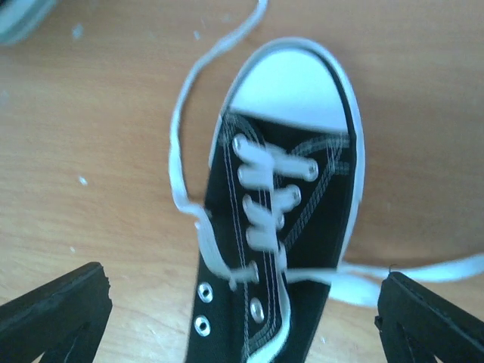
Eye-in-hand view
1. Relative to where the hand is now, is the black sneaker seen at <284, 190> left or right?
Right
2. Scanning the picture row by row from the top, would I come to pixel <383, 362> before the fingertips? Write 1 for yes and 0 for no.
0
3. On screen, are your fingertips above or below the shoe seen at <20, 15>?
Below
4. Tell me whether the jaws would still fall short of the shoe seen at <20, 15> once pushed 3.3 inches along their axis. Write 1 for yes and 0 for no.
1
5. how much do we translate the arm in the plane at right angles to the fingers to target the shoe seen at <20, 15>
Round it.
Left 7 inches, then up 3 inches
